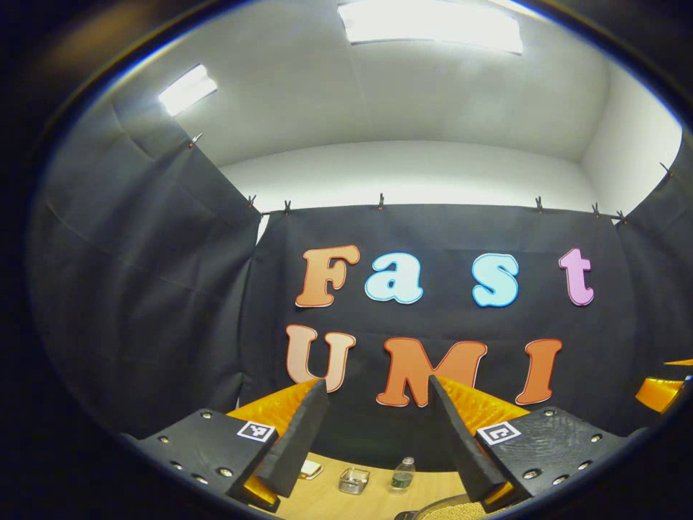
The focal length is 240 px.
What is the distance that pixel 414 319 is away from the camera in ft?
2.262

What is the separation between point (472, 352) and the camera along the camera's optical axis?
56.9 centimetres

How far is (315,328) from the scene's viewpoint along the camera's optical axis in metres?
0.796

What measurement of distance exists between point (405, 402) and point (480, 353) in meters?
0.292

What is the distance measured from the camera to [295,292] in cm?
90.3

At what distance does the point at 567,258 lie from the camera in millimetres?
547

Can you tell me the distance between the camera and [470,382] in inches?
20.75

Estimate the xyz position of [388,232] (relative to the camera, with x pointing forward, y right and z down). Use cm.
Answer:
(88.2, 16.0, -12.0)

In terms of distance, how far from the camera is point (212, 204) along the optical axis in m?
0.876

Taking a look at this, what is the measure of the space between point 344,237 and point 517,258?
679 millimetres

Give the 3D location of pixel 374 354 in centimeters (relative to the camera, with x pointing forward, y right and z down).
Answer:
(68.1, 8.2, 34.6)

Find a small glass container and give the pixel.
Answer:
(353, 479)

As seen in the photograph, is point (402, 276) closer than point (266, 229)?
Yes

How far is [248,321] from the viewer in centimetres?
88.9

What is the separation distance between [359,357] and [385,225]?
22.35 inches

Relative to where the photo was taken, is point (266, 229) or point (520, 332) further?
point (266, 229)

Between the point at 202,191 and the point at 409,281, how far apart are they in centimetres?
94.0
